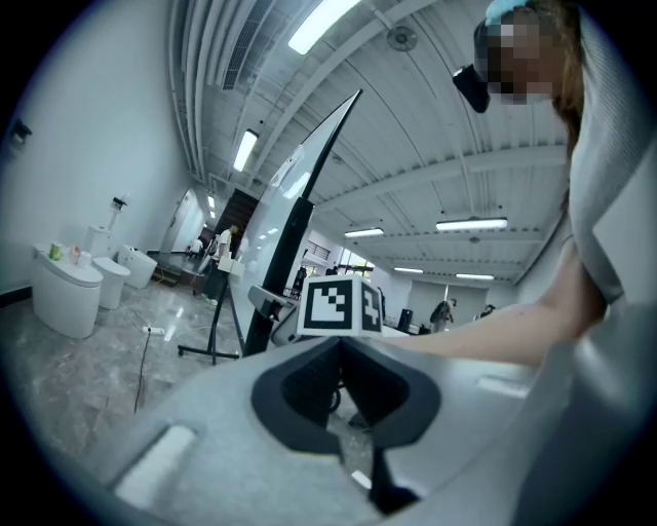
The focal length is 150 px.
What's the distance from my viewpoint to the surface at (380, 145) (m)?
1.600
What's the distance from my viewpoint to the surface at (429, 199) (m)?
2.195
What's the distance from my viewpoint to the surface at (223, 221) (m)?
3.665
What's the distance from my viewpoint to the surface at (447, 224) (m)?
2.102
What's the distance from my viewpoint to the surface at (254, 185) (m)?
3.261
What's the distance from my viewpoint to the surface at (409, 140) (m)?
1.394
